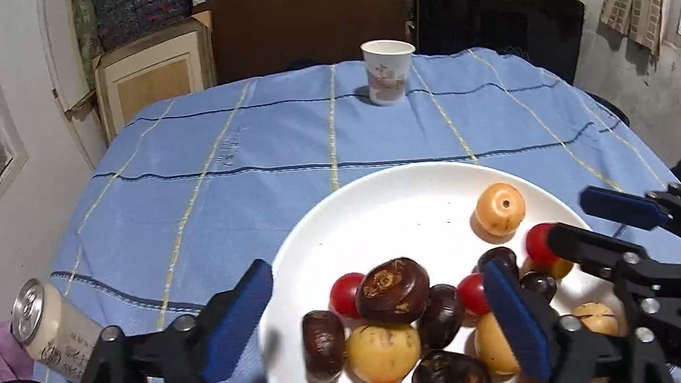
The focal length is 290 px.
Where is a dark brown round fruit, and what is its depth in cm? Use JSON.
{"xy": [393, 292], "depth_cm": 14.3}
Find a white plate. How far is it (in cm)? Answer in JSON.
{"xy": [414, 210], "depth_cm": 24.6}
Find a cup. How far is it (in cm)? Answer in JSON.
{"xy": [387, 57], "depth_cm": 35.8}
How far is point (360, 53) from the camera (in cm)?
115.6
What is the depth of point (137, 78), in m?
0.881
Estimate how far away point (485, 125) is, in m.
0.378
